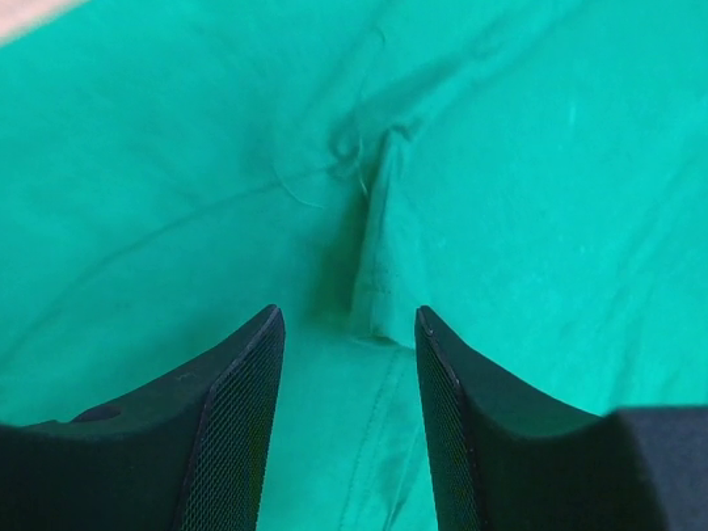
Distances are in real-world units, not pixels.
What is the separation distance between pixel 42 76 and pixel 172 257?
6.9cm

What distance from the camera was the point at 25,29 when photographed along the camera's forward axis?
15.9 cm

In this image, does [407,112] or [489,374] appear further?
[407,112]

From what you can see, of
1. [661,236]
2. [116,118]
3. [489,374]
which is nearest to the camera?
[489,374]

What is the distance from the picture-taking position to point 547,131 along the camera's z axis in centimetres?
24.2

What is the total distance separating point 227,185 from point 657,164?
23.1 cm

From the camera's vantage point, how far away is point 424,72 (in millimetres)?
211

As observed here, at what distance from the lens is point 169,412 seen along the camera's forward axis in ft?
0.248

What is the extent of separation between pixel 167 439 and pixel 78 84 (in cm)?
14.1

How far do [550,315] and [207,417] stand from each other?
0.680 ft

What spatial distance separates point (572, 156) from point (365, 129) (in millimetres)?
114

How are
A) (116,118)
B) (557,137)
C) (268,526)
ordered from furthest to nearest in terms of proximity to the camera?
(557,137) > (268,526) > (116,118)

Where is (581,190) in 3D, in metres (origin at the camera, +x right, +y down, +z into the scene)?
(0.114, -0.038, 0.253)

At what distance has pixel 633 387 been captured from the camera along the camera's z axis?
0.279 meters

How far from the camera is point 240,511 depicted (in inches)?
4.02

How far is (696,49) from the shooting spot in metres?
0.280

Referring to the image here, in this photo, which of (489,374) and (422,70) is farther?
(422,70)

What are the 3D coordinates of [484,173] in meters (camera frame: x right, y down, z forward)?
(0.059, -0.042, 0.229)

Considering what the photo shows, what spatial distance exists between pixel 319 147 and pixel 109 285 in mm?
88

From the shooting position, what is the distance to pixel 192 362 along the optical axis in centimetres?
10.2

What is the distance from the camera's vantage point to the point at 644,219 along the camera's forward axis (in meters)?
0.273

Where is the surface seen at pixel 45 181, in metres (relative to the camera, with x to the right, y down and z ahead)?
(-0.097, -0.026, 0.162)

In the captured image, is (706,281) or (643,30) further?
(706,281)
